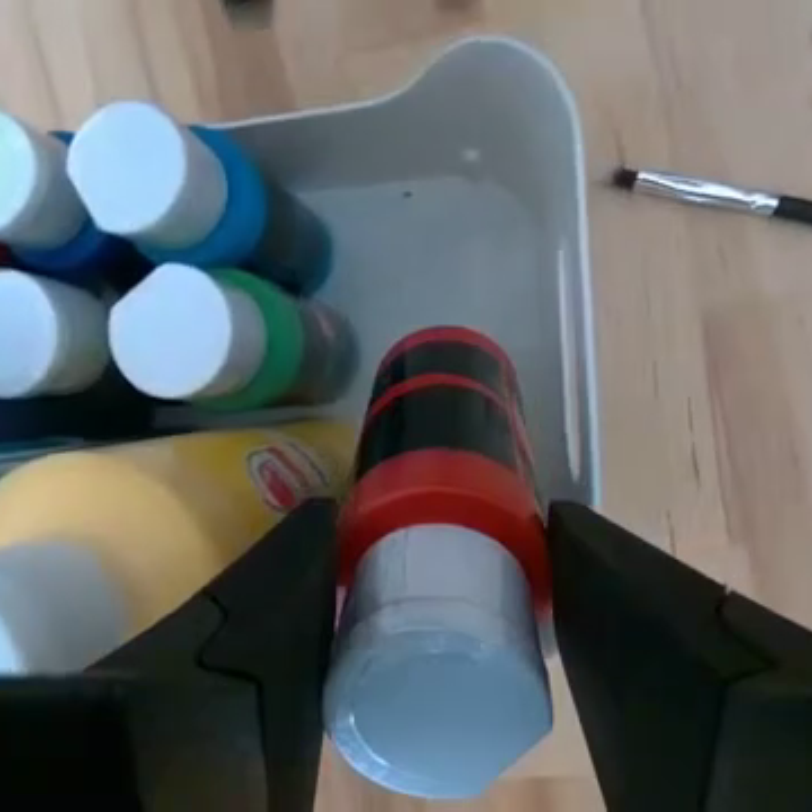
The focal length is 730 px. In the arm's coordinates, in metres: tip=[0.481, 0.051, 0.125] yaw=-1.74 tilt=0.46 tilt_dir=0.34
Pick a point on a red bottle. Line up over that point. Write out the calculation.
Red bottle: pixel (429, 488)
Going straight down, the gripper lands at: (445, 539)
Gap right in the picture ≈ 0.001 m
Gap up in the picture ≈ 0.008 m
Picture right, in the arm's axes = (cos(yaw), sin(yaw)) = (cos(-1.74), sin(-1.74)) = (-0.168, -0.986)
Picture up, in the arm's axes = (-sin(yaw), cos(yaw)) = (0.986, -0.168)
Move = gap right × picture right + gap up × picture up = 0.001 × (-0.168, -0.986) + 0.008 × (0.986, -0.168) = (0.008, -0.002) m
Goal = tip + move = (0.481, 0.051) + (0.008, -0.002) = (0.489, 0.049) m
Distance to move = √(0.008² + (-0.002)²) = 0.008 m
Lined up before moving (within 0.02 m)? 0.008 < 0.02, so yes
